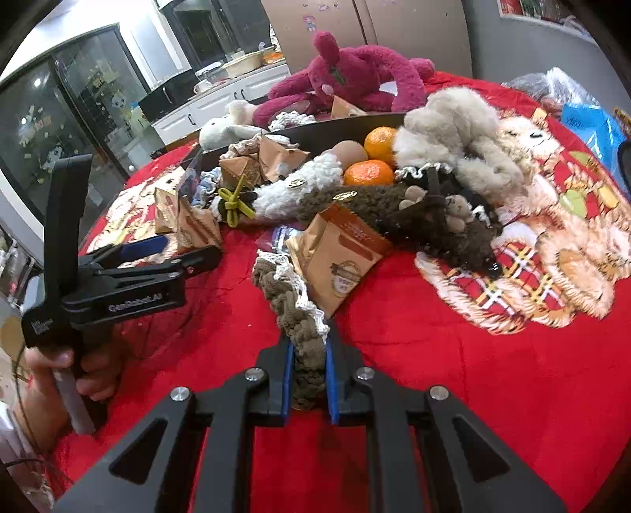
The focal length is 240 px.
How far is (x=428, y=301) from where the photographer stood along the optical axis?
11.9 cm

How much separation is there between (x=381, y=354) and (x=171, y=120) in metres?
2.170

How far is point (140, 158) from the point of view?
5.394ft

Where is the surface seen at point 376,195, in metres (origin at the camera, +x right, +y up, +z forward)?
(0.039, 0.040, 0.134)

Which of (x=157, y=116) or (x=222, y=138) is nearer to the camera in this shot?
(x=222, y=138)

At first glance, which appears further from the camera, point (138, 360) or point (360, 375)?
point (138, 360)

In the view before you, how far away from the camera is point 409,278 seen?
131mm

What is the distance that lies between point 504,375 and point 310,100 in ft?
1.206

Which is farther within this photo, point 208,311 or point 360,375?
point 208,311

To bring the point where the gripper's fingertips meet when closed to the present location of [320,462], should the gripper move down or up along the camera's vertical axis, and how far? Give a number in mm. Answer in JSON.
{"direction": "down", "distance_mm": 58}

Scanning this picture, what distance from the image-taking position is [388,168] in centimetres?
15.8

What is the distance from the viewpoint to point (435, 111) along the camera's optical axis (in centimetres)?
12.0

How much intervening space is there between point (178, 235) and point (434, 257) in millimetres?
190

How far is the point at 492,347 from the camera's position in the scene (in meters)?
0.091

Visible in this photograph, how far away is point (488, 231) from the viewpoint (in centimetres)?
11.3

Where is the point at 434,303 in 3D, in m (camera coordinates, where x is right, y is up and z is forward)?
(0.067, -0.021, 0.118)

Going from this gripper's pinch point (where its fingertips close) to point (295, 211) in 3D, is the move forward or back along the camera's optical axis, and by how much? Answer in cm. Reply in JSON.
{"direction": "forward", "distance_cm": 4.4}

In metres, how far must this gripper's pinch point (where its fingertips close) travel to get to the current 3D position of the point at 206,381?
0.075

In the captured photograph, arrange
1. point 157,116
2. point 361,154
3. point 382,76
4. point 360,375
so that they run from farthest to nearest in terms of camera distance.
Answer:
point 157,116 > point 382,76 > point 361,154 > point 360,375

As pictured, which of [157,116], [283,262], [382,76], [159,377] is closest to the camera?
[283,262]

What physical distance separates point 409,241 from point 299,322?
0.265ft

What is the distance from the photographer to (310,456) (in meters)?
0.090

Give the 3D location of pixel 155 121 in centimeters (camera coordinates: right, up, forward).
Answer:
(-129.2, 119.6, 147.8)

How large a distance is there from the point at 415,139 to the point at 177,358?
221 mm

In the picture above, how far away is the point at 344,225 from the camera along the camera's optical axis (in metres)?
0.119

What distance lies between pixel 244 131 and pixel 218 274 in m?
0.191

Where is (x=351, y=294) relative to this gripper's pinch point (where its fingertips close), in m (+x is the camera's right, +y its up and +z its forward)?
(0.023, 0.019, 0.008)
